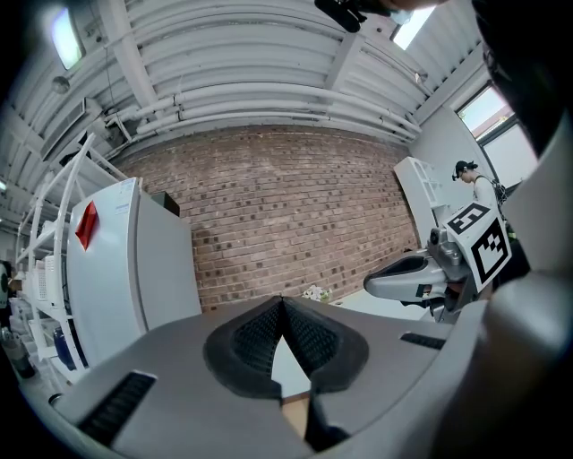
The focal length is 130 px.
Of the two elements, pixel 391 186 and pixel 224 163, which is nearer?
pixel 224 163

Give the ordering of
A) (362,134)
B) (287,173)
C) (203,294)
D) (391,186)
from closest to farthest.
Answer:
(203,294)
(287,173)
(391,186)
(362,134)

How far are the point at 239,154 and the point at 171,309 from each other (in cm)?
124.6

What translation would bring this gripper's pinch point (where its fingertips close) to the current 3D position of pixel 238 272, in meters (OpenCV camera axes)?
(-0.327, 0.254, 0.791)

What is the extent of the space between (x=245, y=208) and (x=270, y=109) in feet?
3.437

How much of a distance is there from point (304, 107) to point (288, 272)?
159.0cm

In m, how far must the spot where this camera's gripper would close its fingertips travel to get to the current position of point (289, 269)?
0.896

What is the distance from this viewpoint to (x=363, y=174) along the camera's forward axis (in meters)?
1.374

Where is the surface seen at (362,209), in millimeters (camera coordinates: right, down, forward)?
(770, -187, 1237)

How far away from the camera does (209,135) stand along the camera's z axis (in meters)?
1.140

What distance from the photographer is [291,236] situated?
1.032 m

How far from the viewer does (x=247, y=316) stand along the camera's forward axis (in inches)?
2.98

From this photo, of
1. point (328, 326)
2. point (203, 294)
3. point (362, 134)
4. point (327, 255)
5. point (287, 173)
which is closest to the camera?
point (328, 326)

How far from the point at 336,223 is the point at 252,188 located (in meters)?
0.767

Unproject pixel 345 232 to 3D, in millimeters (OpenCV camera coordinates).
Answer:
(531, 39, 1131)

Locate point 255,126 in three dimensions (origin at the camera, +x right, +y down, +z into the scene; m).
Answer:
(-0.311, -1.100, 1.265)

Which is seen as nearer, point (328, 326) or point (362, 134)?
point (328, 326)

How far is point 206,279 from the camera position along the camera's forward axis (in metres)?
0.846

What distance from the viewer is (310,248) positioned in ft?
3.401

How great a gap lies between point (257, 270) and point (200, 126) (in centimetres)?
154.2

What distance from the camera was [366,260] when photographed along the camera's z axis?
111.0cm

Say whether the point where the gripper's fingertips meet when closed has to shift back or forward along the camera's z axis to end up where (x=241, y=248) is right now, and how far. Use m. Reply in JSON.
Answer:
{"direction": "forward", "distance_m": 0.833}

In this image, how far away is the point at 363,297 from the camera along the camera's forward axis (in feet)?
2.882

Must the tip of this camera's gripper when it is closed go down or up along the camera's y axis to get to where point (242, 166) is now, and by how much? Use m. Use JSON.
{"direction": "up", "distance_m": 0.595}

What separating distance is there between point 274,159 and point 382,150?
175.6cm

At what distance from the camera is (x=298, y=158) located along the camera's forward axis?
1239mm

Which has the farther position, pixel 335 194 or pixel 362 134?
pixel 362 134
